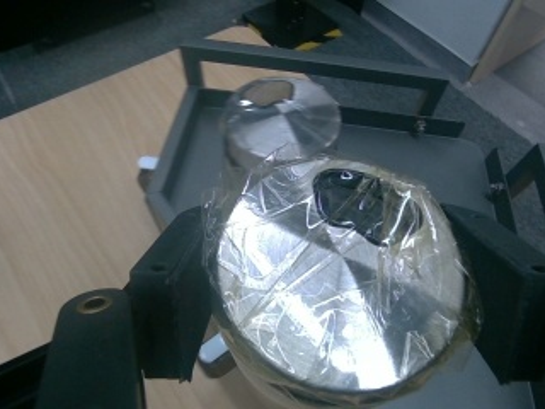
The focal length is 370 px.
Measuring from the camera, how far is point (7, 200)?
455mm

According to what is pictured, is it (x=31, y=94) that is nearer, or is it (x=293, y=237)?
(x=293, y=237)

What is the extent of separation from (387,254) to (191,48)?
1.329 feet

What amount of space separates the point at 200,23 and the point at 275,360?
1879 millimetres

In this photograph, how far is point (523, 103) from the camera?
1495 millimetres

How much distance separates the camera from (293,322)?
7.9 cm

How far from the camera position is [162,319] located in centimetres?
7.4

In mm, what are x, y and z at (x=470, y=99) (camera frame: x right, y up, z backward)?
(836, 441, -1503)

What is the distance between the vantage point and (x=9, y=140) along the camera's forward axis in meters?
0.507

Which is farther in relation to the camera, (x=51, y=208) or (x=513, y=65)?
(x=513, y=65)

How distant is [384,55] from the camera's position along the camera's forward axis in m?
1.771

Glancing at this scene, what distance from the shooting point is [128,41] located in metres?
1.619

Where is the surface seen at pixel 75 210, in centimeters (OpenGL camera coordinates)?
(-22.9, -0.7, -44.7)

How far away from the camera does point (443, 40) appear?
5.203 feet

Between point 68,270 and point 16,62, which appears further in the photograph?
point 16,62

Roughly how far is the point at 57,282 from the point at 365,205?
0.402 metres
